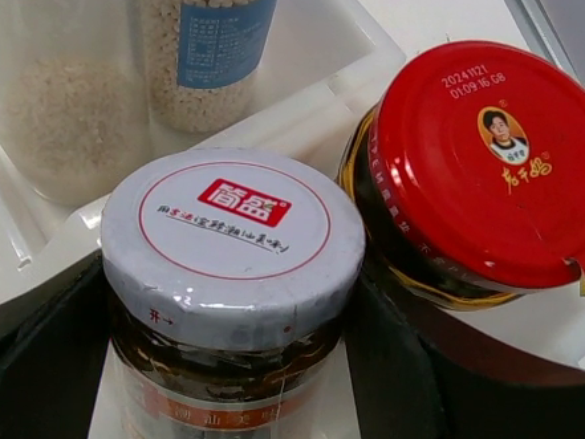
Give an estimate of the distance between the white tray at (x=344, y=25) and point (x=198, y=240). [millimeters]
235 mm
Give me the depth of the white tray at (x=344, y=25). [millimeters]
307 mm
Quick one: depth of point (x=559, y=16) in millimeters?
392 mm
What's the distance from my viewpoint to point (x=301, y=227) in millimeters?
119 mm
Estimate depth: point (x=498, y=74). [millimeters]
132 mm
